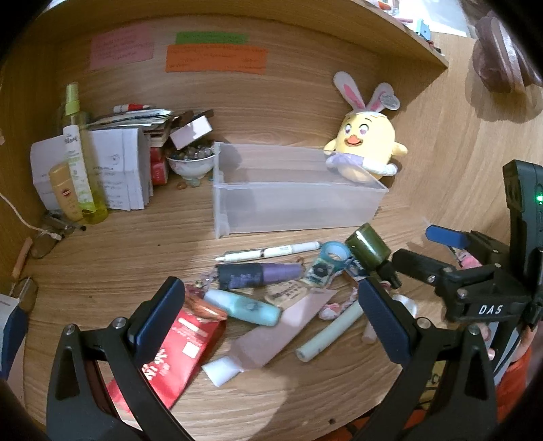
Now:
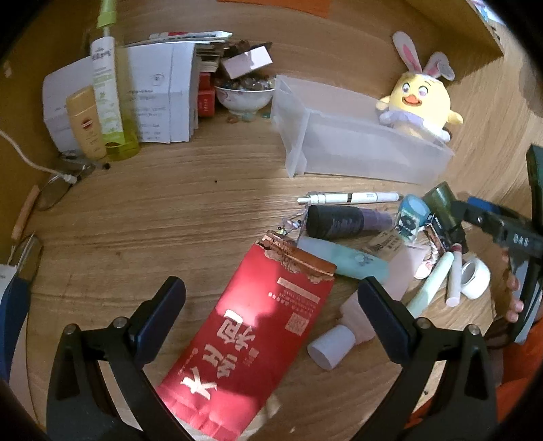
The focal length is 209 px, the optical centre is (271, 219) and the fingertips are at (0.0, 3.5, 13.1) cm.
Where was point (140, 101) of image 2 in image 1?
[104, 176]
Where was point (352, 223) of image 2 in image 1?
[251, 277]
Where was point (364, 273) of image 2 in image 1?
[255, 317]
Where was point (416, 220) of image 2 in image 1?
[331, 266]
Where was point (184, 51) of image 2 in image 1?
[130, 137]
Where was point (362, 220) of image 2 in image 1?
[262, 274]
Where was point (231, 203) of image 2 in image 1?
[165, 263]
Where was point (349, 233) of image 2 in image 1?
[251, 285]
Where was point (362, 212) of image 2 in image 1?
[263, 267]
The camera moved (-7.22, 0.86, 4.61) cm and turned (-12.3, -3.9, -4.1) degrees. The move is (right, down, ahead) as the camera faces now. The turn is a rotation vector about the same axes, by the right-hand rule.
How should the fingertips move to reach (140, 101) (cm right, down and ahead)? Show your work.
In image 1: (104, 176)
Lens distortion: too large to triangulate
Depth by eye ~ 18.5 cm
Right of the camera ~ -15.7 cm
Down from the camera ~ -14.2 cm
Offset = (right, down, depth) - fingertips = (-15.7, -14.2, 18.5) - (0.0, 3.5, 13.1) = (-15.7, -17.7, 5.4) cm
Would closing now pinch that exact spot? no
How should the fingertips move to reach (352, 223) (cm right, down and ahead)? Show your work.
In image 1: (251, 277)
Lens distortion: small
Without the rotation = (251, 277) rotated by (12.3, 3.9, 4.1) degrees = (263, 230)
Disparity in x = 263 - 352 = -89 px
Pixels from centre = 263 - 271 = -8 px
Depth = (focal length * move right - pixels from centre * move ahead) / disparity = (209 * (-7.22) - (-8) * 4.61) / (-89) = (-1508.98 - (-36.88)) / (-89) = -1472.1 / (-89) = 16.5 cm
Right of the camera ~ 6.8 cm
Down from the camera ~ 0.3 cm
Offset = (right, down, depth) - fingertips = (6.8, 0.3, 16.5) - (0.0, 3.5, 13.1) = (6.8, -3.2, 3.4) cm
Would closing now pinch that exact spot? no
